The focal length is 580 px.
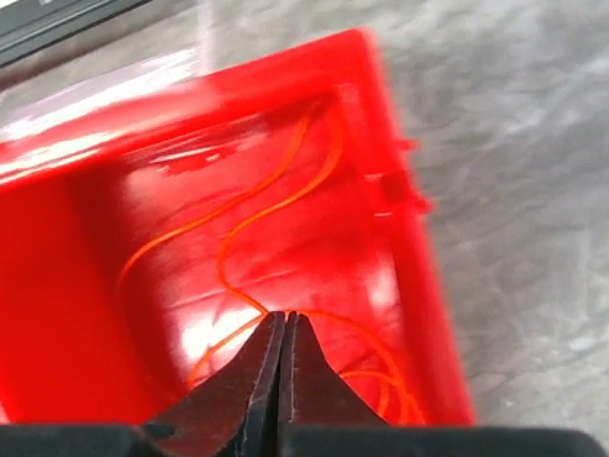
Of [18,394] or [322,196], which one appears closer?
[18,394]

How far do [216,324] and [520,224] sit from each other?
4.65 inches

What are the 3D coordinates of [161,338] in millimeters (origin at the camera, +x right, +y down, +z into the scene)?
(-54, 42, 217)

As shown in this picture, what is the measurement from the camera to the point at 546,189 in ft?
0.674

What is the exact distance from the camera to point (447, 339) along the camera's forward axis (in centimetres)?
13.7

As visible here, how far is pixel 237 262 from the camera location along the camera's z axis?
21.0 cm

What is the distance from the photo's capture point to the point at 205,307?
214 mm

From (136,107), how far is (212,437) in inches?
3.13

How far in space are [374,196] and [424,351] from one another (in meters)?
0.042

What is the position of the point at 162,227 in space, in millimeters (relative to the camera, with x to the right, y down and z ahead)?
(-51, 0, 208)

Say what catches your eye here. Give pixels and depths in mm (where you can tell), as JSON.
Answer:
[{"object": "thin red-orange cord", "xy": [269, 208]}, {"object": "red tray", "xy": [414, 275], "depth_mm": 135}]

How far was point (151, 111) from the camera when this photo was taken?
0.126 meters

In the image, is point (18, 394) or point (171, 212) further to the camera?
point (171, 212)

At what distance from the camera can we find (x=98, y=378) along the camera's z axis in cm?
18.1

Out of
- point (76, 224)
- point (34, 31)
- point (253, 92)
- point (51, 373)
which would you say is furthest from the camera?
point (76, 224)

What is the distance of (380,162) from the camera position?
0.414 feet

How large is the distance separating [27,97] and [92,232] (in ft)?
0.172

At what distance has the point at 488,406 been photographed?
0.223 metres
